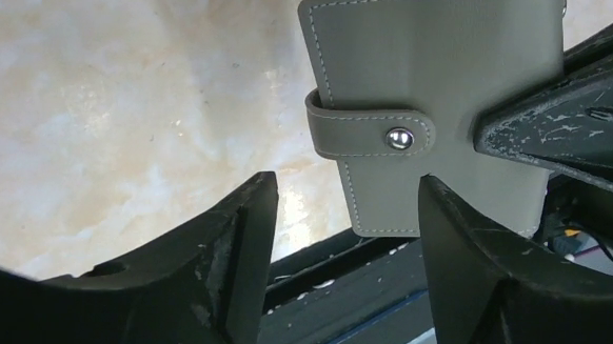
Does the card holder at (434, 31) show up to the right of the hand in the frame?
Answer: yes
Should the small metal snap at (400, 138) be moved right in order to line up with the stationary gripper?
Answer: no
If someone slid the card holder at (434, 31) over to the small metal snap at (400, 138), would it travel up or down in the frame?
Answer: down
